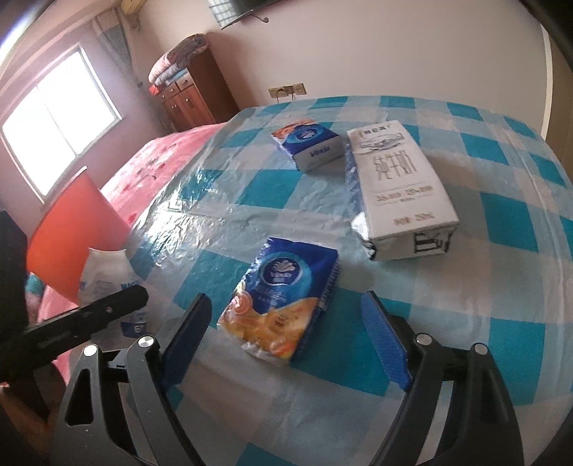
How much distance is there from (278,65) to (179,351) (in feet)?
5.73

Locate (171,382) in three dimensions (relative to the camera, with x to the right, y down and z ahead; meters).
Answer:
(-0.044, 0.054, 0.060)

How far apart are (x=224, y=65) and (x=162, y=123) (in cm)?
126.2

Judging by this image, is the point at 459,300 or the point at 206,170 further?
the point at 206,170

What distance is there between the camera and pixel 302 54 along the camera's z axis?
1089 millimetres

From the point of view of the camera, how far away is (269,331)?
0.12 meters

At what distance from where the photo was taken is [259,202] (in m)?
0.20

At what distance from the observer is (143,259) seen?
8.25 inches

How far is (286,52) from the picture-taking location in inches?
44.14

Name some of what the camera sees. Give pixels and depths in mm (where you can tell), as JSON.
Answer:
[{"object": "checked desk", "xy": [501, 222]}, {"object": "tissue pack", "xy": [282, 297], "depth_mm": 125}, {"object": "milk carton", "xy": [401, 194], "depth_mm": 117}, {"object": "checked tablecloth", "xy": [483, 222]}]

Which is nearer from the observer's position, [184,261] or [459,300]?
[459,300]

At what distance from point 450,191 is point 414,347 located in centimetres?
14.2

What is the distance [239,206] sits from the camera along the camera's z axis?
207 millimetres

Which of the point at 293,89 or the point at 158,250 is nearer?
the point at 158,250

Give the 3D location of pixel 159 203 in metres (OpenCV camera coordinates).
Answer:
(-0.181, -0.047, 0.269)

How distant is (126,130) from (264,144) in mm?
2712

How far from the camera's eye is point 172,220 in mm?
233

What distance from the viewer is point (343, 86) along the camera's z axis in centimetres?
116.1
